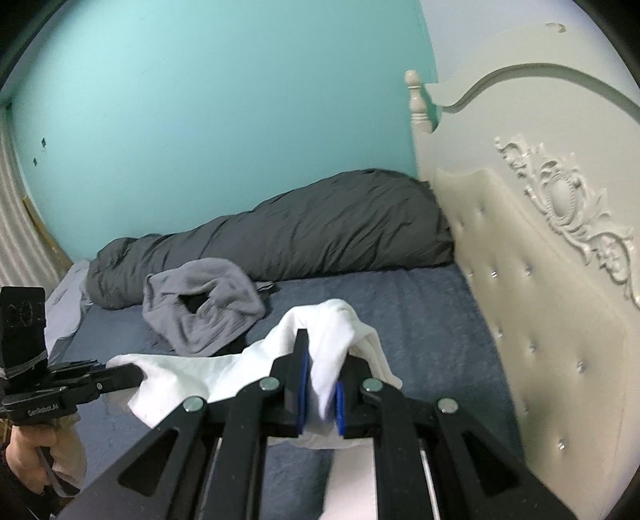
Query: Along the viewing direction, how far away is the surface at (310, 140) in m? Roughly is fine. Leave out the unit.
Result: 0.83
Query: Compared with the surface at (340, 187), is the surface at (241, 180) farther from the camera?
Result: Yes
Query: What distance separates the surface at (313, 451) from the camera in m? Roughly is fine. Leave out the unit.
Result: 0.44
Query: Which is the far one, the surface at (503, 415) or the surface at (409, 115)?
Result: surface at (409, 115)
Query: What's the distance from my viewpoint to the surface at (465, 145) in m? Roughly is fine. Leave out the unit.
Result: 0.45
